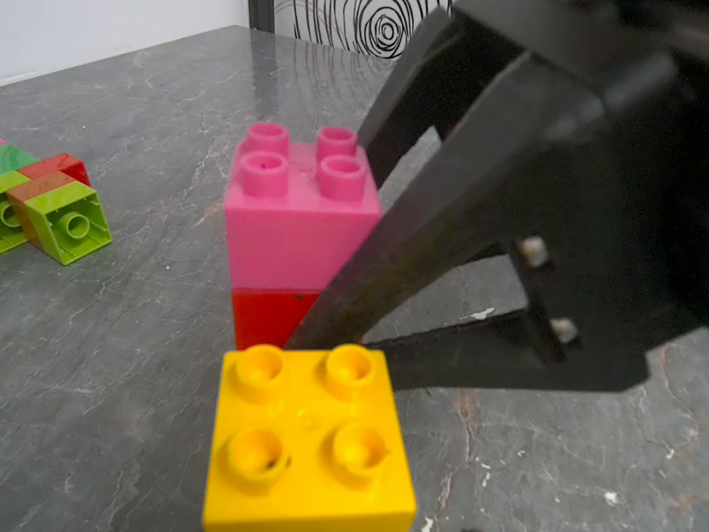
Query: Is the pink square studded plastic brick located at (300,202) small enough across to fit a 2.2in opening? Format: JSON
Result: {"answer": true}
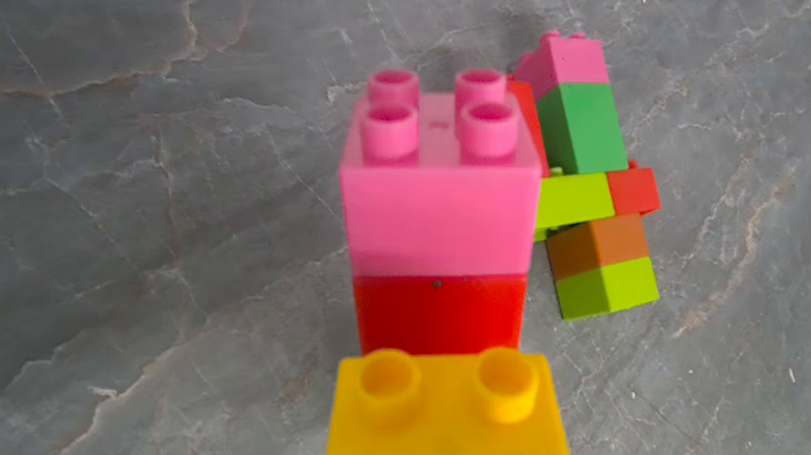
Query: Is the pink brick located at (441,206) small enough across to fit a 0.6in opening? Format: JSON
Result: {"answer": false}
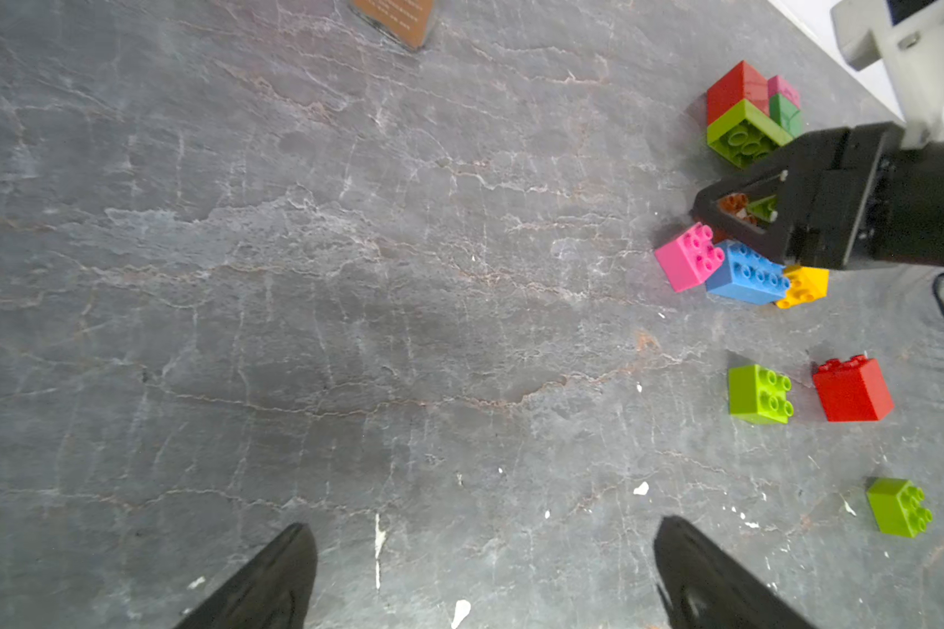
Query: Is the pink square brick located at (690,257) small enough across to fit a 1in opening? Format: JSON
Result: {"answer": false}
